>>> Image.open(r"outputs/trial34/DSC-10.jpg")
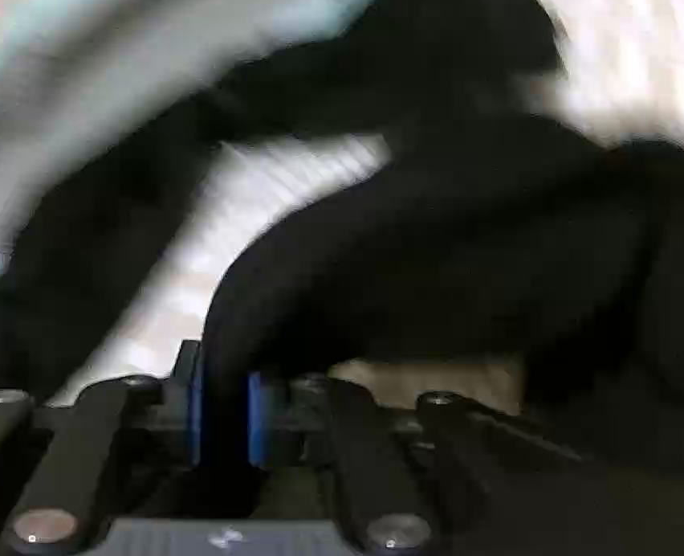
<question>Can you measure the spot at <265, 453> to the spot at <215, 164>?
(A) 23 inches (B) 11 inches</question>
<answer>B</answer>
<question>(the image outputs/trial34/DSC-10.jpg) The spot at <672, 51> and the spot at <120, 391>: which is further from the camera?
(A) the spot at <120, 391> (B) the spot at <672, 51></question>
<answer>B</answer>
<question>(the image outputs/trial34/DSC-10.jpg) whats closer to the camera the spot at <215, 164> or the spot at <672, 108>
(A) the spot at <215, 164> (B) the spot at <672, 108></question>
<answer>B</answer>
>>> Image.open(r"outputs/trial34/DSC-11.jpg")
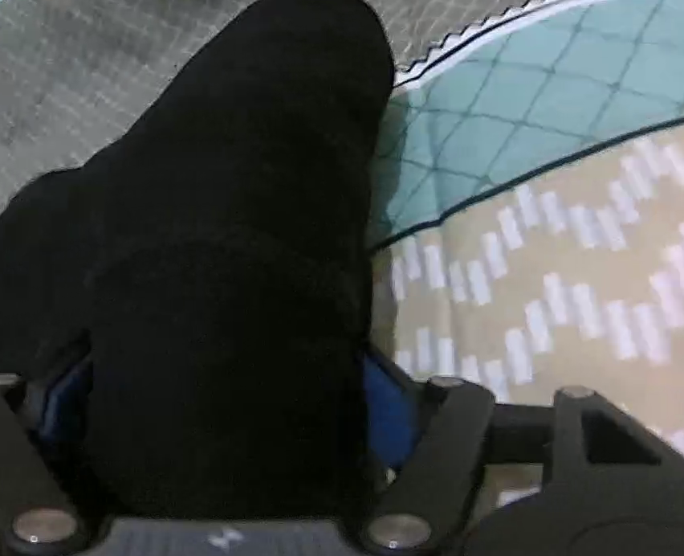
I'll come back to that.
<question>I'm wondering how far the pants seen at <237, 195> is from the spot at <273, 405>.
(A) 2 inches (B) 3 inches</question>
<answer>A</answer>
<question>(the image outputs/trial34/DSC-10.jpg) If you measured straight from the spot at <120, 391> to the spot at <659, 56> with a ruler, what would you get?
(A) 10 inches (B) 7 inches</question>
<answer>A</answer>
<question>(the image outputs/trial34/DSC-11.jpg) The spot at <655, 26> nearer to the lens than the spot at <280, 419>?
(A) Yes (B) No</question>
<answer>B</answer>
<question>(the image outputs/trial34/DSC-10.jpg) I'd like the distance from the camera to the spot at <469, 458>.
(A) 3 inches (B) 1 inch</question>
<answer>A</answer>
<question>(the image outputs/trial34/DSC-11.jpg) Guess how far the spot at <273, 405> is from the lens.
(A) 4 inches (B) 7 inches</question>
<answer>A</answer>
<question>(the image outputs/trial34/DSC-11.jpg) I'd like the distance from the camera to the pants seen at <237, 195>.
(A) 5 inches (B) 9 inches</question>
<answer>A</answer>
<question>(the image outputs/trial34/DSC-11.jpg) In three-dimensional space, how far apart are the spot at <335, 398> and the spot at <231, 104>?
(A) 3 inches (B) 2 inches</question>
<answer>A</answer>
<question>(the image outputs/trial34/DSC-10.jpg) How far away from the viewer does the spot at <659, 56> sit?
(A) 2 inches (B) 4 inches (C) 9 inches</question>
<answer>C</answer>
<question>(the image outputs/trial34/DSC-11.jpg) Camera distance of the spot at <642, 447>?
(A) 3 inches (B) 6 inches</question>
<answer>A</answer>
